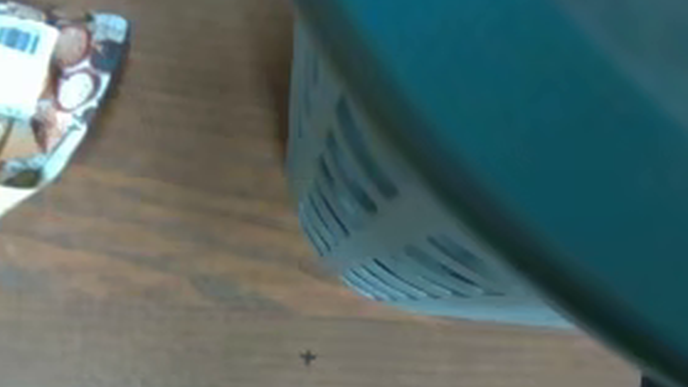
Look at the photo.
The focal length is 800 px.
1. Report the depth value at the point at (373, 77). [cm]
6.7 cm
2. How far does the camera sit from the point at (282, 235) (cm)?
34.4 cm
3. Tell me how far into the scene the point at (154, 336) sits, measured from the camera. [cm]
32.2 cm
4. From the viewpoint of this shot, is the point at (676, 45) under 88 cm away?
yes
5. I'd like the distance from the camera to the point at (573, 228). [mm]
66 mm
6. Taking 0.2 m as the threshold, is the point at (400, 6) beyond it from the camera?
no
